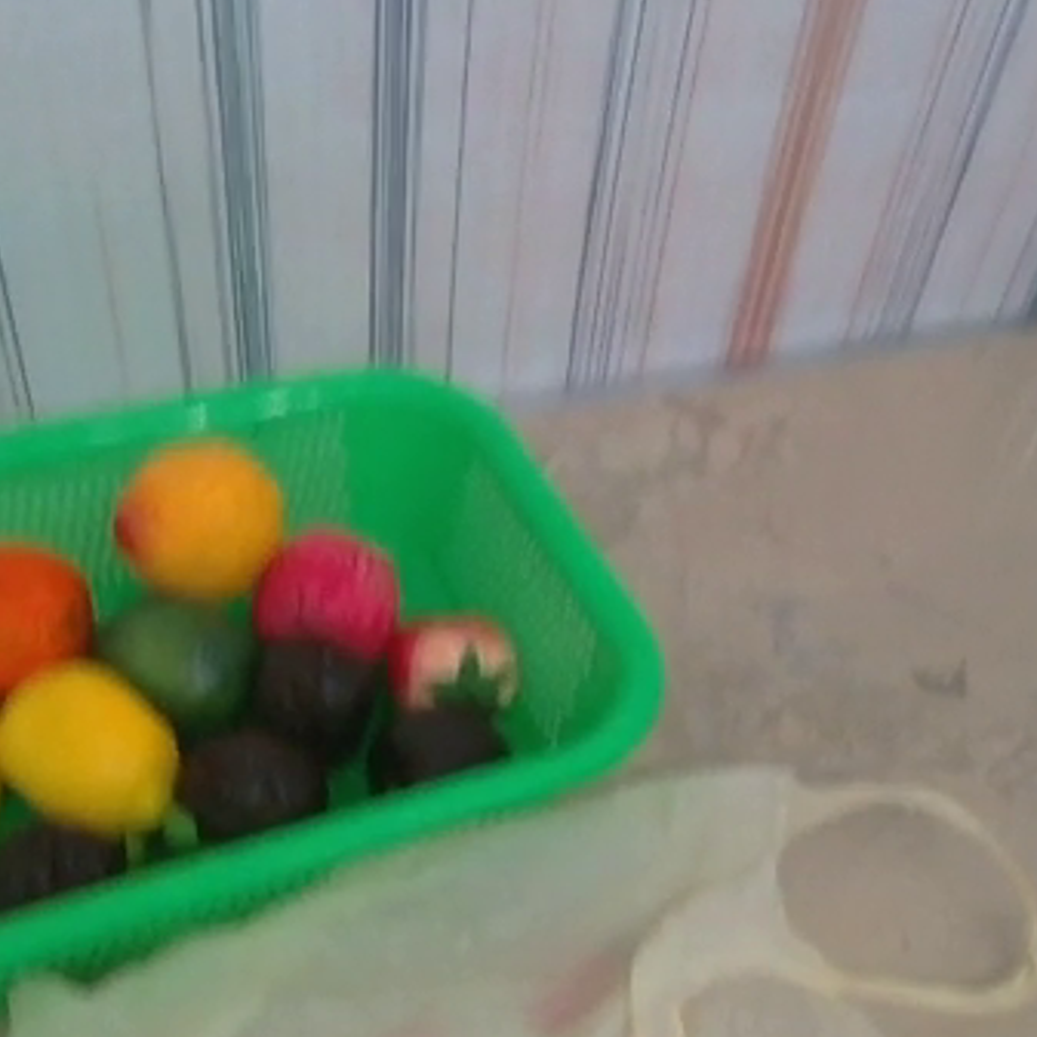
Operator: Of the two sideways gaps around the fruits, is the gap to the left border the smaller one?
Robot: yes
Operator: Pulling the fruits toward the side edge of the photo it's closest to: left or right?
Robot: left
